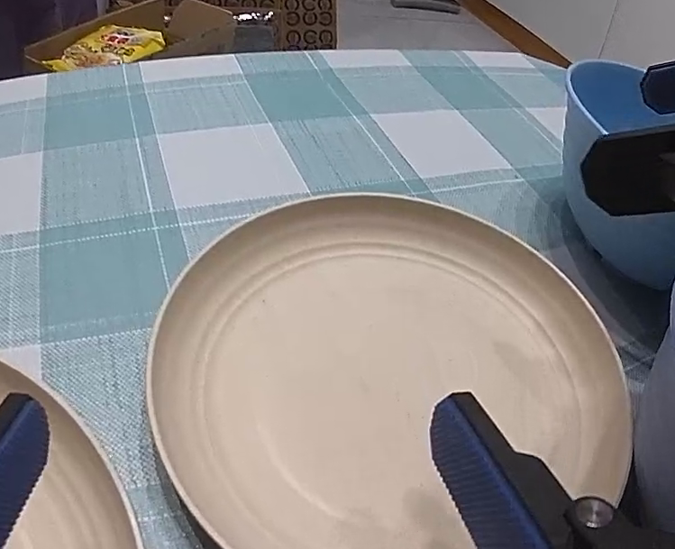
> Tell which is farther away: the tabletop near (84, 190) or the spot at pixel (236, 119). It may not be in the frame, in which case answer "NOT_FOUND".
The spot at pixel (236, 119).
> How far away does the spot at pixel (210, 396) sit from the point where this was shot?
About 20.6 centimetres.
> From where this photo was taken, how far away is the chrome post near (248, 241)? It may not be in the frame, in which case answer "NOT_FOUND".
NOT_FOUND
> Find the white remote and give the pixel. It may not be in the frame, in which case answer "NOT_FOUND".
NOT_FOUND
